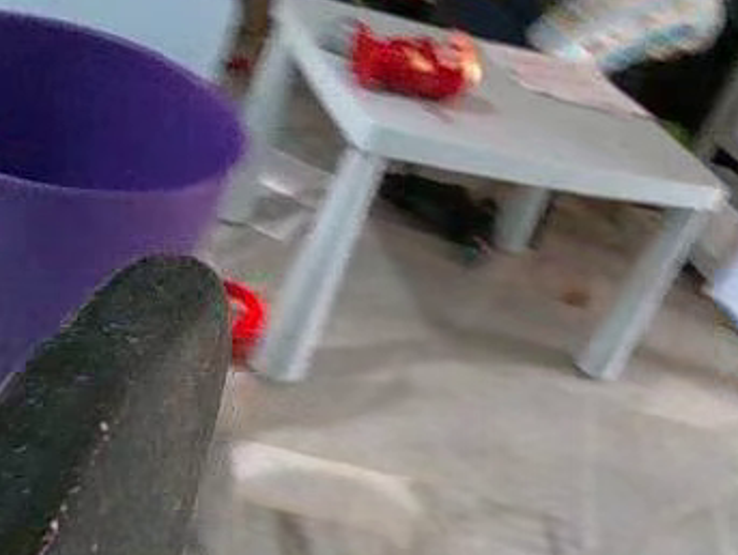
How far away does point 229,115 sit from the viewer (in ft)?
2.557

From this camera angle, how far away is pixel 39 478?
6.3cm

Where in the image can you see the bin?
(9, 192)

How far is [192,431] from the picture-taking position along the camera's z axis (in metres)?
0.090

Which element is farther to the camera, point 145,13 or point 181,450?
point 145,13

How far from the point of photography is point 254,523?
114.2cm

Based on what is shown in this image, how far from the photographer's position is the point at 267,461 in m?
1.235

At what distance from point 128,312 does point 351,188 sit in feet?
3.738

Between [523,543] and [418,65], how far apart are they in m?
0.702

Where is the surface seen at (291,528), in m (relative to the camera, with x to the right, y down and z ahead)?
(-0.098, 0.321, 1.153)

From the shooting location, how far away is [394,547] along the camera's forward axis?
117.9cm

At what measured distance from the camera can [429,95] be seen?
1.276 metres

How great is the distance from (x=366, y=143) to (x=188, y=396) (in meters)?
1.096

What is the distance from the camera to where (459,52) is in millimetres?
1278

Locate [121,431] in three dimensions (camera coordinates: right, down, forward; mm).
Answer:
(-19, 12, 69)
